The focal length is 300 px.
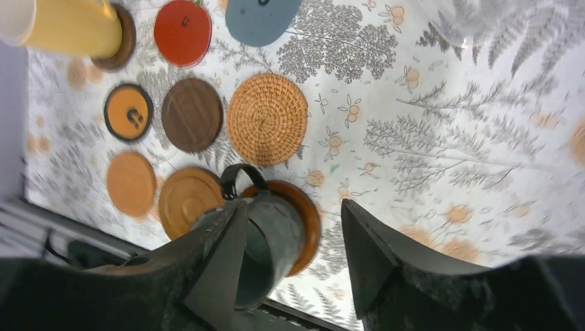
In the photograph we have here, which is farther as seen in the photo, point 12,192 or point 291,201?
point 12,192

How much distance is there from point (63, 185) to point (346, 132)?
465 mm

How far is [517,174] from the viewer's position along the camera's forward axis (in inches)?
9.87

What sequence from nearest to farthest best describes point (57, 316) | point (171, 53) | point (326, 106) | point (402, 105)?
point (57, 316) < point (402, 105) < point (326, 106) < point (171, 53)

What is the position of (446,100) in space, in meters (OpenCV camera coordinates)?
(0.135, -0.061, 0.265)

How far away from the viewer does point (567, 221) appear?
0.793 ft

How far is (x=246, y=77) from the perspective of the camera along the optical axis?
0.335 metres

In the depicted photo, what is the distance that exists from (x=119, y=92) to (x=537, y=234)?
0.500 metres

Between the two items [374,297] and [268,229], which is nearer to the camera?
[374,297]

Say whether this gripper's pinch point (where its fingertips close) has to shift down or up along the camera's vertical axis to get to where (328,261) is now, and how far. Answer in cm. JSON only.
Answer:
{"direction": "down", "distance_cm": 8.2}

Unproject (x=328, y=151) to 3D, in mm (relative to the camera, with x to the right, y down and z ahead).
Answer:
(34, -18, 309)

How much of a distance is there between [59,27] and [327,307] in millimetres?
417

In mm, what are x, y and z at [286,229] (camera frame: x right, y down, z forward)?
(-8, 54, 267)

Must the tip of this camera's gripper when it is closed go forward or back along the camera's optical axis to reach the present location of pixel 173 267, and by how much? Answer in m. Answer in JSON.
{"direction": "back", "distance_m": 0.083}

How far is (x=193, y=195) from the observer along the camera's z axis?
37.0 centimetres

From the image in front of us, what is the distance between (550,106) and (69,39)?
0.477m

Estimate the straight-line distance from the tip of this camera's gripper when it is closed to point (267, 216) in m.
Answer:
0.110

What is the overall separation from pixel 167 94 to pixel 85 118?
16.8 centimetres

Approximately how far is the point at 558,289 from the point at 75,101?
21.94 inches

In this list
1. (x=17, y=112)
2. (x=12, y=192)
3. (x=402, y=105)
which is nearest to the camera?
(x=402, y=105)

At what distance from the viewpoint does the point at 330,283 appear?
1.063 ft

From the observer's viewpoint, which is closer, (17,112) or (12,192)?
(17,112)

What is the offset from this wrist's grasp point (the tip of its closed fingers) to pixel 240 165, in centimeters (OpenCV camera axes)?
(-4.8, -2.2, 11.7)

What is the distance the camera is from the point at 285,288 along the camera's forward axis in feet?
1.130

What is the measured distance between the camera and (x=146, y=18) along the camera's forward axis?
378 millimetres

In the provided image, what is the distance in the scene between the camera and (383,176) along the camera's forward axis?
291mm

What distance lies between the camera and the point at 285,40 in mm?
313
